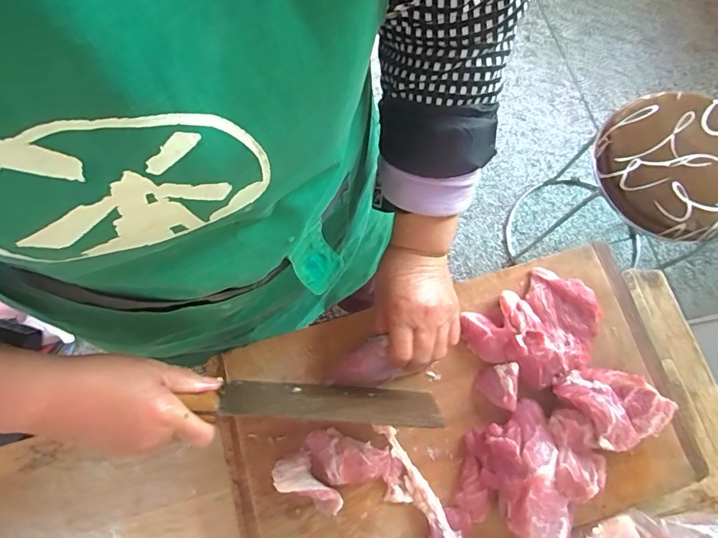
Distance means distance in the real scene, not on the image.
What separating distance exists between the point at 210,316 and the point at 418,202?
0.191m

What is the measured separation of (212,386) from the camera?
1.211 feet

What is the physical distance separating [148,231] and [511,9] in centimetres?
26.5

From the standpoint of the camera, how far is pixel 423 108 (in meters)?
0.347

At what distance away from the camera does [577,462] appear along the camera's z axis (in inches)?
15.31

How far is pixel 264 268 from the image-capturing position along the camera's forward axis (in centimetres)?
30.6

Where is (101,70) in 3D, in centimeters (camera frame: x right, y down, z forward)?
(-7.6, -5.9, 13.5)

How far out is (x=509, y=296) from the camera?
455 mm

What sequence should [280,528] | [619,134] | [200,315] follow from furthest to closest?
[619,134], [280,528], [200,315]

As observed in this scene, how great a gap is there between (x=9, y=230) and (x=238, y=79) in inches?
4.28

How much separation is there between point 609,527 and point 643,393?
0.127 m

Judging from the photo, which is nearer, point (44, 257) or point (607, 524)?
point (44, 257)

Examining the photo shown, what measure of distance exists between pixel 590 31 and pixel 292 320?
61.80 inches

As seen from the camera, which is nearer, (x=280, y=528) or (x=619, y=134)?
(x=280, y=528)

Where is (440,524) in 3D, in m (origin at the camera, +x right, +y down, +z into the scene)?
(0.071, 0.224, 0.405)

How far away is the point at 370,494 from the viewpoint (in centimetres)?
42.2

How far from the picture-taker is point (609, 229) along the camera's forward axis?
4.344ft

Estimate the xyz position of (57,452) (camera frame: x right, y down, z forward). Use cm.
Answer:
(-30.6, 18.7, 46.5)

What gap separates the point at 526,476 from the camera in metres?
0.384

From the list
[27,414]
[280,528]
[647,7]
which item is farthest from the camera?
[647,7]

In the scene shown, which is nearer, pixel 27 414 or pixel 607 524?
pixel 27 414

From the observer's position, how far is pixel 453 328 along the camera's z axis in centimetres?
41.4

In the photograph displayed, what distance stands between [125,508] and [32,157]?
0.425 m
